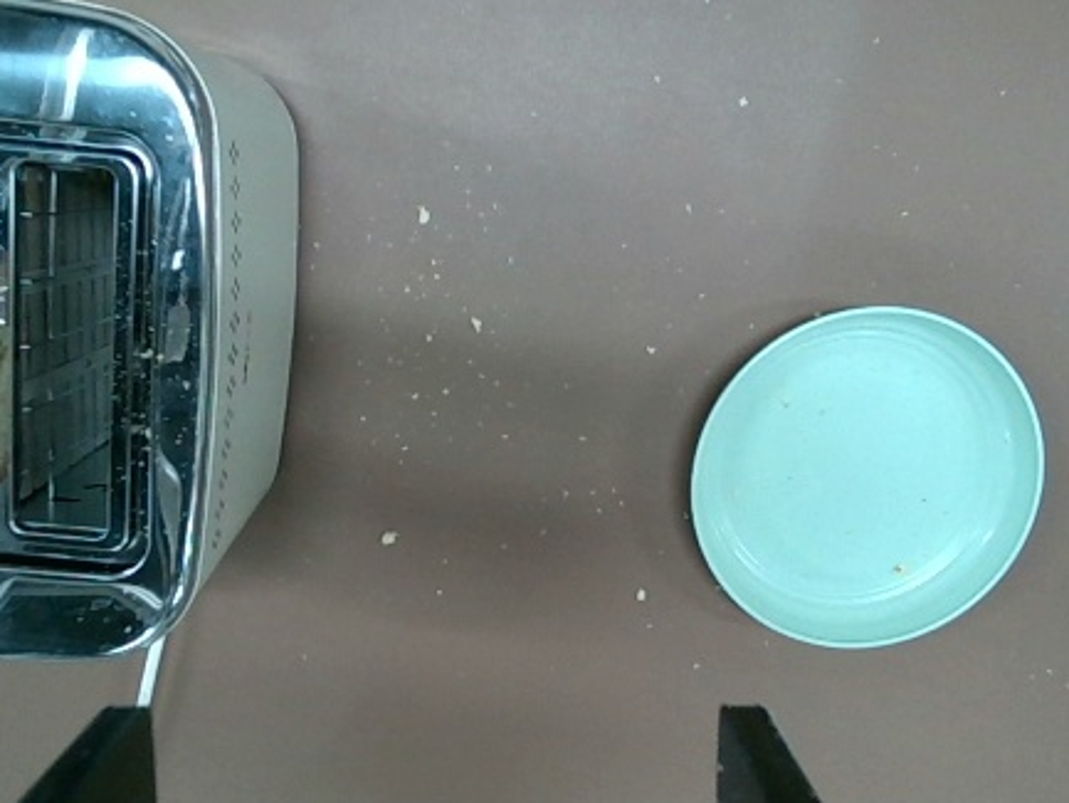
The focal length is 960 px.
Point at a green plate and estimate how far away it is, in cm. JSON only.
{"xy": [872, 450], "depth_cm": 54.4}
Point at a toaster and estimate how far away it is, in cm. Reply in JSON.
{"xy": [122, 166], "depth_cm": 33.3}
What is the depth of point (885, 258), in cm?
52.9
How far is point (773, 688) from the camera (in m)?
0.579
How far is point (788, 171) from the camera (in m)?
0.519
